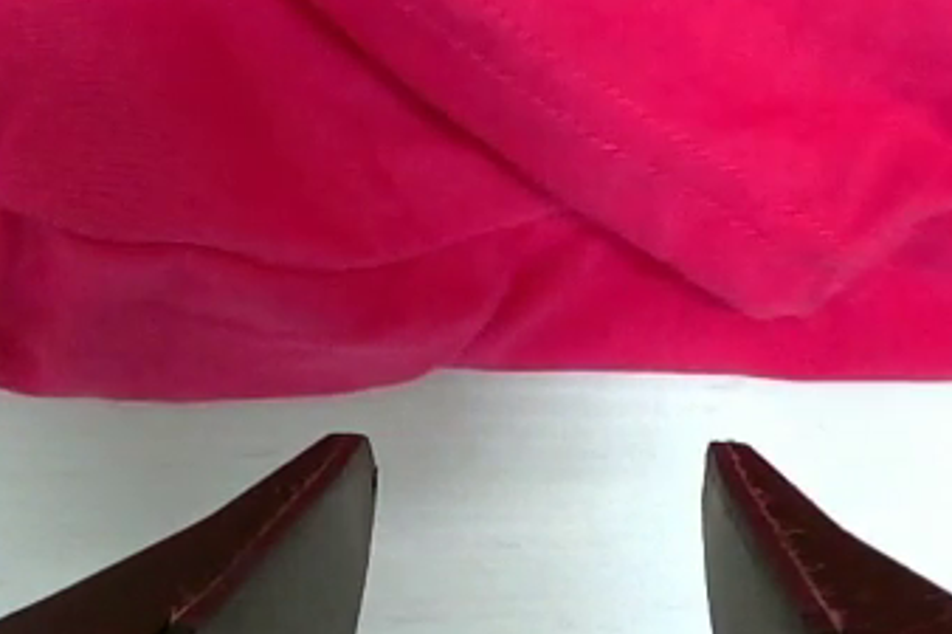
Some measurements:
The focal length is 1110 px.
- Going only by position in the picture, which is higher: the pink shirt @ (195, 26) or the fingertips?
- the pink shirt @ (195, 26)
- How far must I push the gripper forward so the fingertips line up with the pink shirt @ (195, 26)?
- 5.2 cm
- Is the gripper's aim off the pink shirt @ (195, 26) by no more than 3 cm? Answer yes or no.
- no
